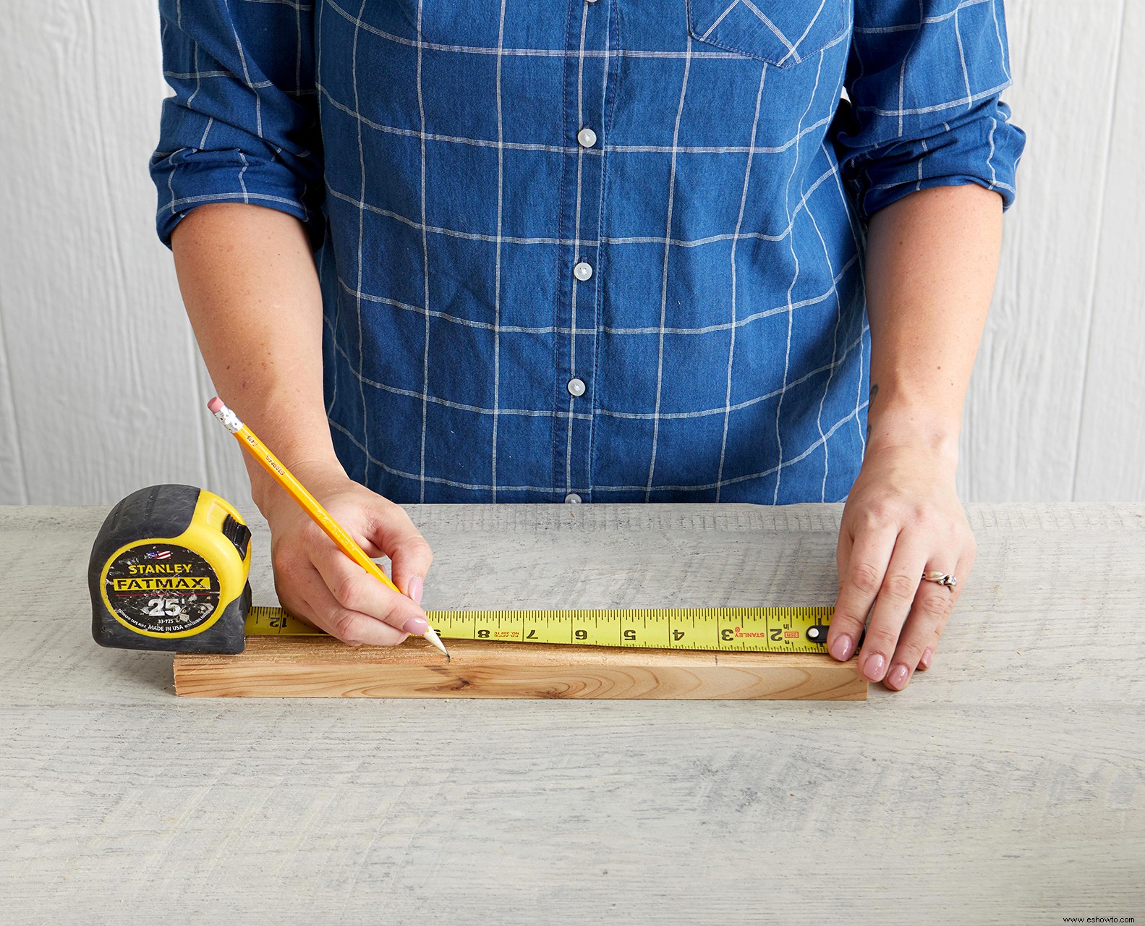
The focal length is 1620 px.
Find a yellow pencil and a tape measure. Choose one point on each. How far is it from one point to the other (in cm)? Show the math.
Yellow pencil: pixel (306, 499), depth ≈ 84.3 cm
Tape measure: pixel (208, 593), depth ≈ 84.0 cm
Gap in the image plane ≈ 7.0 cm
Depth gap = 84.3 − 84.0 = 0.3 cm
Distance = √(gap in the image plane² + depth gap²) = √(7.0² + 0.3²) = 7.0 cm
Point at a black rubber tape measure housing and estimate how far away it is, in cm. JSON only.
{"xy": [171, 574], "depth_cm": 83.0}
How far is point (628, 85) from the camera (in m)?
0.961
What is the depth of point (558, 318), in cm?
102.0
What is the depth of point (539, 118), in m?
0.966
